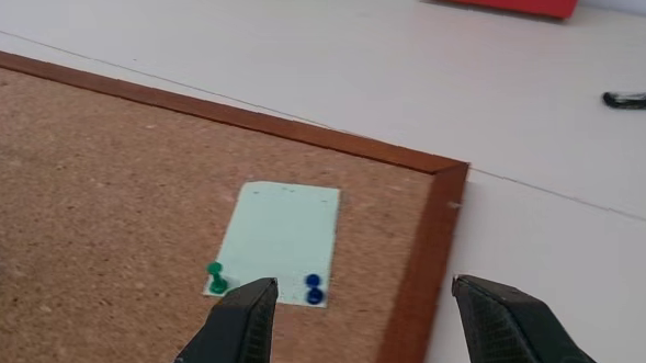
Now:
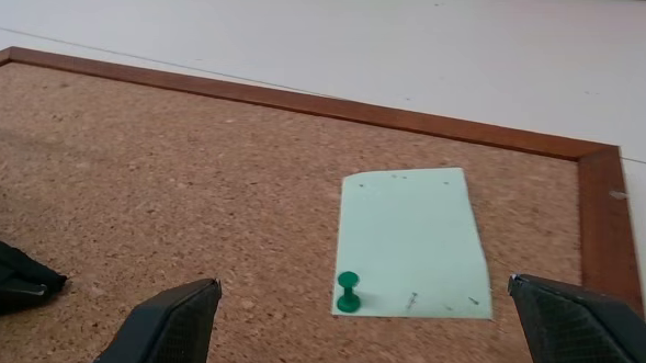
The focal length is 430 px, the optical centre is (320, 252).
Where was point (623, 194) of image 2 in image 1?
[457, 205]
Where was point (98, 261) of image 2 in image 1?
[21, 248]
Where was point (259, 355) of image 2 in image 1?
[142, 325]
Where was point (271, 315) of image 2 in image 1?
[157, 294]
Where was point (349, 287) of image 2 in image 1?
[216, 274]
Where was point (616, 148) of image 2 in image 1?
[467, 165]
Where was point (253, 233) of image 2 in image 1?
[154, 228]
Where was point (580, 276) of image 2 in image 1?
[405, 270]
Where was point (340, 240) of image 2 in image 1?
[224, 236]
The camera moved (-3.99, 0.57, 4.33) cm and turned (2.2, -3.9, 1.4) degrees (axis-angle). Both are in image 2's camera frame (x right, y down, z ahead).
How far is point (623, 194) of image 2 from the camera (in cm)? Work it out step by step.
Match in image 1: (457, 205)
Lens distortion: small
With the camera's turn undone = (457, 205) rotated by (-2.2, 3.9, -1.4) degrees = (488, 217)
Shift in x = 488 - 623 = -135 px
Pixels from centre = 488 - 320 = 168 px
Depth = (focal length * move right - pixels from centre * move ahead) / shift = (430 * (-3.99) - 168 * 4.33) / (-135) = (-1715.7 - 727.44) / (-135) = -2443.14 / (-135) = 18.1 cm
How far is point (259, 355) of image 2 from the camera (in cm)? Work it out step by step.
Match in image 1: (142, 325)
Lens distortion: small
With the camera's turn undone = (142, 325) rotated by (-2.2, 3.9, -1.4) degrees = (176, 344)
Shift in x = 176 - 259 = -83 px
Pixels from centre = 176 - 320 = -144 px
Depth = (focal length * move right - pixels from centre * move ahead) / shift = (430 * (-3.99) - (-144) * 4.33) / (-83) = (-1715.7 - (-623.52)) / (-83) = -1092.18 / (-83) = 13.2 cm
